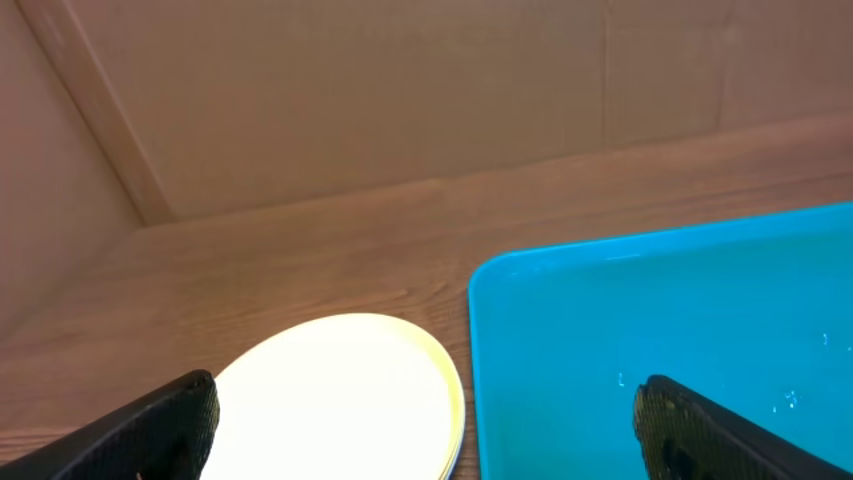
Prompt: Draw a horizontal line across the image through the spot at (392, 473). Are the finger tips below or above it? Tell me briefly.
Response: The finger tips appear above the spot at (392, 473) in the image.

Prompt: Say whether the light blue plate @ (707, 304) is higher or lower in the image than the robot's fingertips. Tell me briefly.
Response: In the image, the light blue plate @ (707, 304) appears higher than the robot's fingertips.

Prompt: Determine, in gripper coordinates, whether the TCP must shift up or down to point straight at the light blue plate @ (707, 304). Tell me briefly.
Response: It's down.

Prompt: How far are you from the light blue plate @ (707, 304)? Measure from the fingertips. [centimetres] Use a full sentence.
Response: The gap between the jaw tips and the light blue plate @ (707, 304) is about 29.9 cm.

